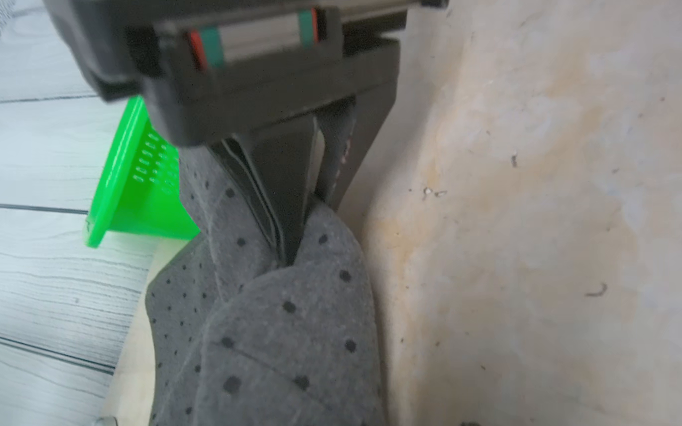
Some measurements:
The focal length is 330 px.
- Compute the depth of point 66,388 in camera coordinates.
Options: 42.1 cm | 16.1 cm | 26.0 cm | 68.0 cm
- 42.1 cm
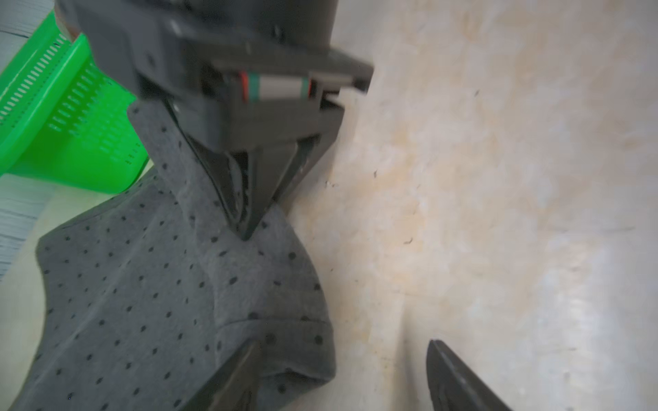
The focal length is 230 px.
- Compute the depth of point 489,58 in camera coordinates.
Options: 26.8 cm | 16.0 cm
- 16.0 cm
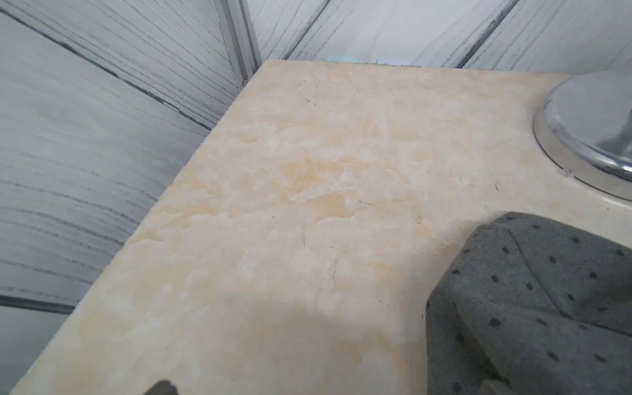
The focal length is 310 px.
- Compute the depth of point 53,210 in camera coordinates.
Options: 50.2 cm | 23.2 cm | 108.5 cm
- 23.2 cm
